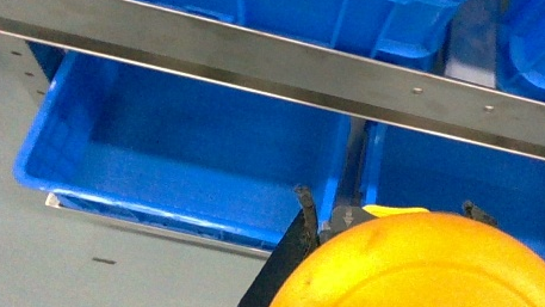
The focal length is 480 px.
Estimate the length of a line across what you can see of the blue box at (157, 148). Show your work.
Physical span ≈ 42.1 cm
Edges: (34, 121), (336, 189)
Apparent span = sqrt((336 - 34)^2 + (189 - 121)^2) = 310 px
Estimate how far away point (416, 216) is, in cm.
6.8
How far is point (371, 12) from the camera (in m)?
0.281
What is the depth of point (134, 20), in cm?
32.3
